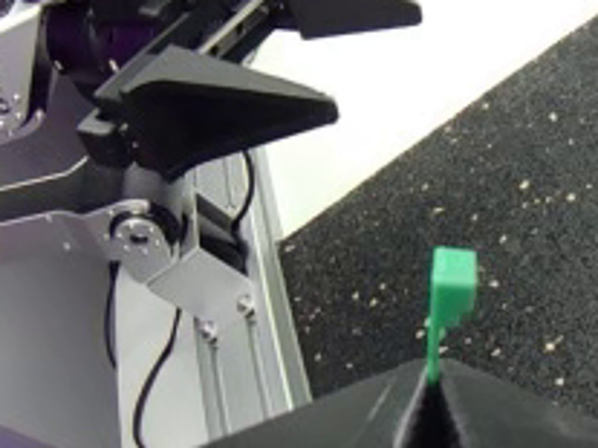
### depth of the surface at (247, 91)
23.7 cm

### Which is nearer to the camera, would you say: the surface at (379, 27) or the surface at (99, 206)?
the surface at (379, 27)

### Can you tell me whether the surface at (85, 336) or the surface at (590, 264) is closer to the camera?
the surface at (590, 264)

